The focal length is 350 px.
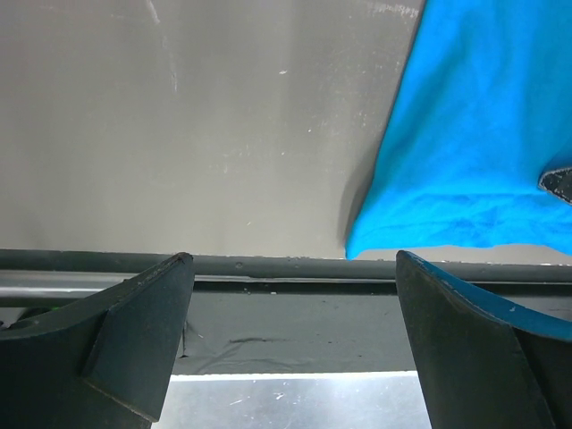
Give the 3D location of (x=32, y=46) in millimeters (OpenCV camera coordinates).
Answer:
(-138, -90, 185)

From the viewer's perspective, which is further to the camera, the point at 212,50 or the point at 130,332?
the point at 212,50

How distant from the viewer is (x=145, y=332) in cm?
10.3

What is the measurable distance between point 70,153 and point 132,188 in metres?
0.042

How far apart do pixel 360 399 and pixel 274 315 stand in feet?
0.601

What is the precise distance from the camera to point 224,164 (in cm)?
23.5

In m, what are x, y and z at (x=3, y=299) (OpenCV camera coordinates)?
(-0.230, 0.068, 0.277)

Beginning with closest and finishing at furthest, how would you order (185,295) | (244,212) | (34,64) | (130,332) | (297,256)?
(130,332), (185,295), (34,64), (244,212), (297,256)

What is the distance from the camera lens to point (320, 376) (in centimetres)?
37.5

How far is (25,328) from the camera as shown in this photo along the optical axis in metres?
0.069

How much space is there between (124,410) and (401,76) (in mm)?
215

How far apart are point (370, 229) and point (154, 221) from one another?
0.523ft

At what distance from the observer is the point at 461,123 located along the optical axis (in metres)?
0.217

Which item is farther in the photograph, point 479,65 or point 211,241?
point 211,241

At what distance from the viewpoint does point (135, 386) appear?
0.317ft

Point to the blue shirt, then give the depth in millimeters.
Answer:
[483, 135], 222 millimeters

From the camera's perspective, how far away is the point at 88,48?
18.8 centimetres

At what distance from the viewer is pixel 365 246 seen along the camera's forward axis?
0.890ft
